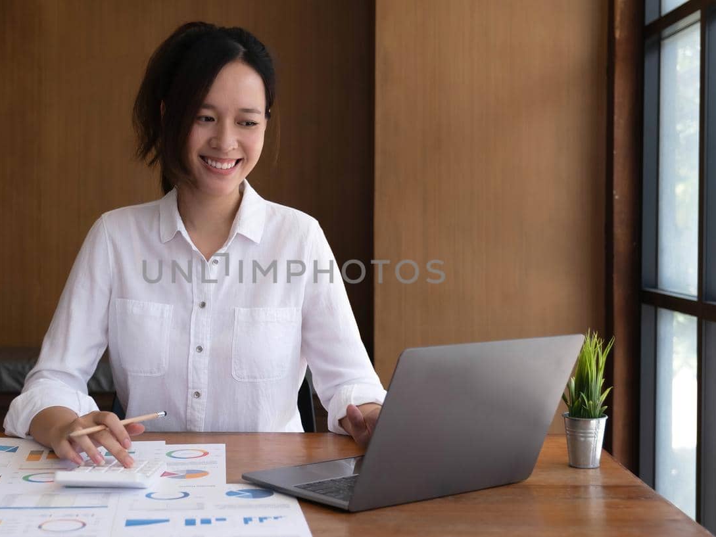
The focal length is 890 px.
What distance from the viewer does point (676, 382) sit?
285 centimetres

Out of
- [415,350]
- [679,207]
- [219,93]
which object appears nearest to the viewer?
[415,350]

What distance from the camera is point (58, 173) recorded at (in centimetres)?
380

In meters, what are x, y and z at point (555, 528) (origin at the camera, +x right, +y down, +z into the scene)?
(0.24, 0.32, 1.11)

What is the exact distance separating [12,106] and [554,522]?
3307 mm

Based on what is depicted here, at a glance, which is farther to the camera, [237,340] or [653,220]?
[653,220]

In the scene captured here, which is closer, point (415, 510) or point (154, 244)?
point (415, 510)

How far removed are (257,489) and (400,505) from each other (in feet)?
0.65

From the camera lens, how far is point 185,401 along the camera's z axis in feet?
6.06

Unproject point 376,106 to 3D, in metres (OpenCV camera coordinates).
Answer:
(0.07, -0.60, 3.30)

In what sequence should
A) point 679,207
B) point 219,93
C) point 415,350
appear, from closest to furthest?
1. point 415,350
2. point 219,93
3. point 679,207

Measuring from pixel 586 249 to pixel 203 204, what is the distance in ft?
5.85

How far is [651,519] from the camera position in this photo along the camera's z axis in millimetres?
1156

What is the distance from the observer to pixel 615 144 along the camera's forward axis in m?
3.15

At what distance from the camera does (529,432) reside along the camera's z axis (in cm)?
129

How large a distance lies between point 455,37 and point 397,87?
0.27m

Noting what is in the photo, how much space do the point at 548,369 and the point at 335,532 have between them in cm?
40

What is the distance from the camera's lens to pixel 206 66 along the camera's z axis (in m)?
1.76

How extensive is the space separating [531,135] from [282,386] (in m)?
1.76

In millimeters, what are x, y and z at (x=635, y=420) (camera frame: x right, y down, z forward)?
(935, 516, 3079)

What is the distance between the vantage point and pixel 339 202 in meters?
3.92

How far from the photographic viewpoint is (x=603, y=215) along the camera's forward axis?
3.27 meters

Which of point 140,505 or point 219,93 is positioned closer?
point 140,505
